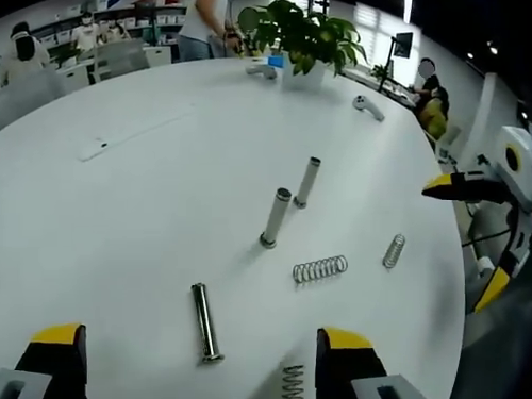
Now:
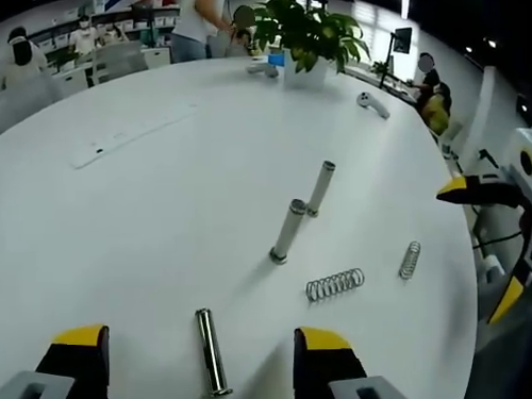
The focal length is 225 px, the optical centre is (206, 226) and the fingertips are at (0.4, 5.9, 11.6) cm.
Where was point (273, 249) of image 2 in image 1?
[263, 234]
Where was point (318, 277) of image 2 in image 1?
[304, 261]
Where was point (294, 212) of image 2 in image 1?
[280, 199]
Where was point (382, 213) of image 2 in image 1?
[369, 208]
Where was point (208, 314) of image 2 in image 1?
[203, 288]
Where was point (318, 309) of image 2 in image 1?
[305, 290]
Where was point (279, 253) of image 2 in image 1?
[268, 238]
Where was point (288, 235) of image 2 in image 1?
[276, 221]
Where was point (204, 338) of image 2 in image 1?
[199, 309]
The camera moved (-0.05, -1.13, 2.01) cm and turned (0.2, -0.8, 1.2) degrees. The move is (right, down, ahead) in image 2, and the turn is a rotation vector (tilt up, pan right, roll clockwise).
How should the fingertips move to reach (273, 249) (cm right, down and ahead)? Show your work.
In image 1: (263, 234)
Lens distortion: too large to triangulate
Estimated depth ≈ 17.6 cm
Right of the camera ≈ 5.4 cm
Down from the camera ≈ 1.8 cm
Offset = (right, down, depth) − fingertips = (5.4, 1.8, 17.6) − (0.4, 5.9, 11.6) = (5.0, -4.1, 6.0) cm
If I closed now, would that point be between the fingertips? no
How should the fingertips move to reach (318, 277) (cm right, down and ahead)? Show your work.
In image 1: (304, 261)
Lens distortion: too large to triangulate
Estimated depth ≈ 16.4 cm
Right of the camera ≈ 9.1 cm
Down from the camera ≈ 4.1 cm
Offset = (right, down, depth) − fingertips = (9.1, 4.1, 16.4) − (0.4, 5.9, 11.6) = (8.7, -1.8, 4.8) cm
If I closed now, would that point be between the fingertips? no
